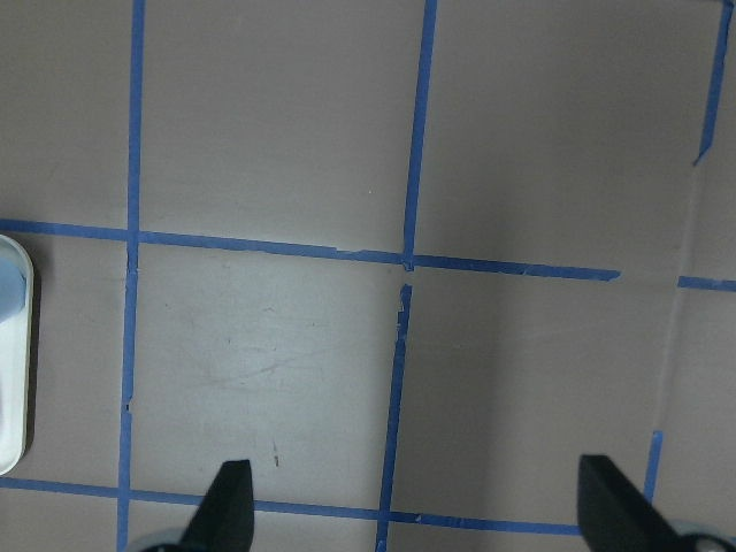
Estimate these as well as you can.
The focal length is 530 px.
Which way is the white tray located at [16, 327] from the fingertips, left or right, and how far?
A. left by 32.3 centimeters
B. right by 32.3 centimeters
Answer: A
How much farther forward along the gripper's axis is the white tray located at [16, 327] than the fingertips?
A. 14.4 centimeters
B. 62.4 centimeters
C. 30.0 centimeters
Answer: C
